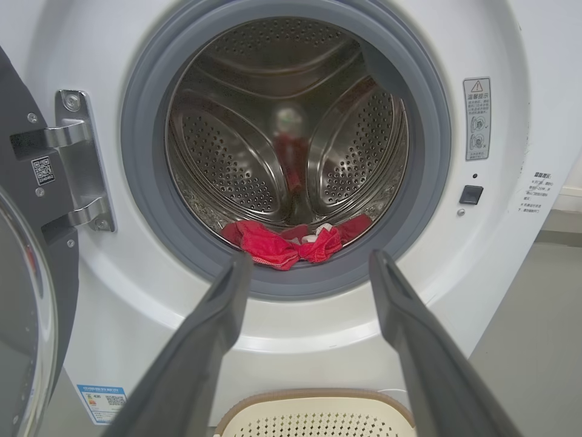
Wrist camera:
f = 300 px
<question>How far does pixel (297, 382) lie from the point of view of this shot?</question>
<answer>43.8 centimetres.</answer>
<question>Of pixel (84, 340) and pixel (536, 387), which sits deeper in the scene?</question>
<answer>Pixel (536, 387).</answer>
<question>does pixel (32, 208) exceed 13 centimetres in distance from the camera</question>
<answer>Yes.</answer>
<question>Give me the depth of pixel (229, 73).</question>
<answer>59.8 centimetres.</answer>
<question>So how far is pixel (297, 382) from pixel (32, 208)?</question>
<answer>39.2 centimetres.</answer>
